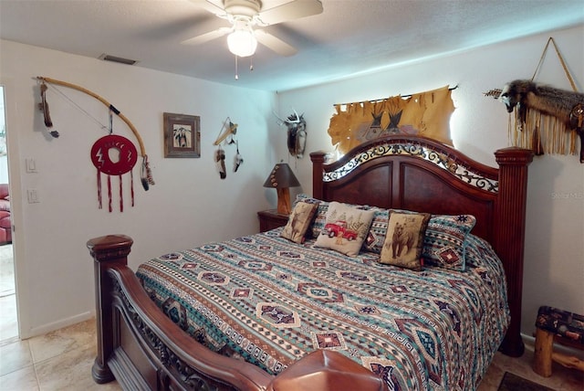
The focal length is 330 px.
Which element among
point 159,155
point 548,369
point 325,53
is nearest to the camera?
point 548,369

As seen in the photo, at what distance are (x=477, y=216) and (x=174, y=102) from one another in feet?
9.70

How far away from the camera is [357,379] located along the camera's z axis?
2.53 ft

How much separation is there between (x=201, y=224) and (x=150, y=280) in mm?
1780

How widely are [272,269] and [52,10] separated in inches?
78.9

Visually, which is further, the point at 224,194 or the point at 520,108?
the point at 224,194

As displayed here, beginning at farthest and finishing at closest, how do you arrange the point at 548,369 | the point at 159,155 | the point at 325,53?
the point at 159,155
the point at 325,53
the point at 548,369

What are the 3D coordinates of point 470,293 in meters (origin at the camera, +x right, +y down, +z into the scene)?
(0.96, 0.53, 1.77)

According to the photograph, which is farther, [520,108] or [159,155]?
[159,155]

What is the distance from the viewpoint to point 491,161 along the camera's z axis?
254cm

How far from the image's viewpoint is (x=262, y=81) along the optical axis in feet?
11.9

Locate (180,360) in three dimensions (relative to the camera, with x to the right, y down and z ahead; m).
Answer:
(-0.44, 0.65, 1.30)

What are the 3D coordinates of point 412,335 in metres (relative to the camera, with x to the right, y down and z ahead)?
(0.49, 0.56, 1.32)

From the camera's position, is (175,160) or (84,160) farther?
(175,160)

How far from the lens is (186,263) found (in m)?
2.11

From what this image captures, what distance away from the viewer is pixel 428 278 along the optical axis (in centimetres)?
192

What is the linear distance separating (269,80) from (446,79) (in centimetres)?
177

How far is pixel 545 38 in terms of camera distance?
226cm

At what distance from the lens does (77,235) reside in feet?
9.32

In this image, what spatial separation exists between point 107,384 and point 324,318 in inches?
62.3

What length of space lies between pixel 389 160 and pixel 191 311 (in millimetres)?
2113

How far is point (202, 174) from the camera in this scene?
363cm

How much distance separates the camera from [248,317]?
1.41m
